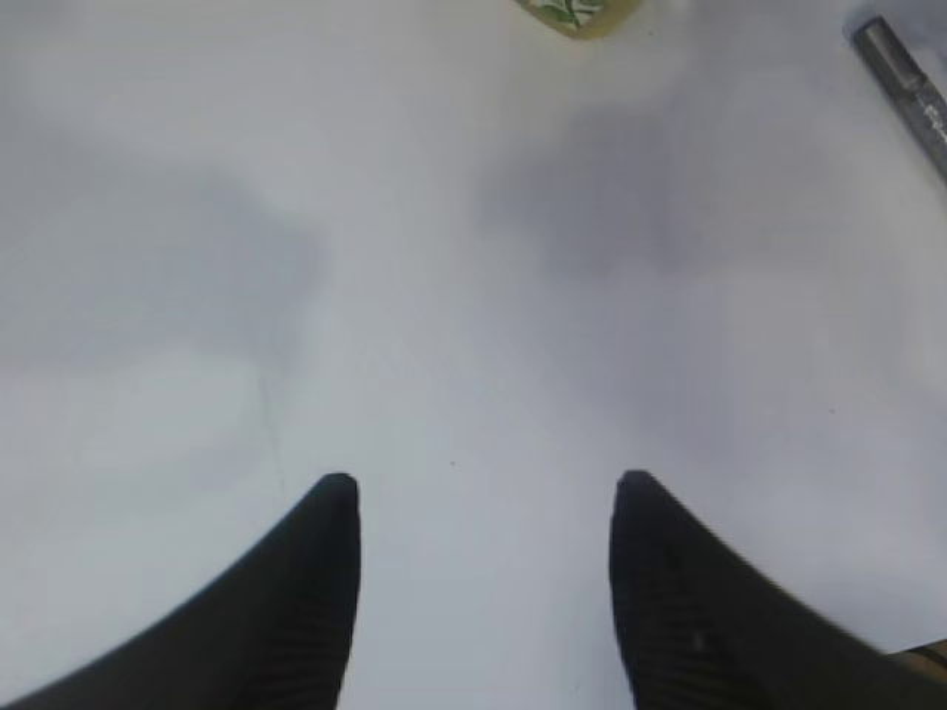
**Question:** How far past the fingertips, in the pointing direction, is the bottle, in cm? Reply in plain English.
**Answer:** Approximately 16.0 cm.

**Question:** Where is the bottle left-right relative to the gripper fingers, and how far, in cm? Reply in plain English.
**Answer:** For the bottle: 3.2 cm right.

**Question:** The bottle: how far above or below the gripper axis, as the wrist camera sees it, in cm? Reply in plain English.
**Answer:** 7.9 cm up relative to the gripper axis.

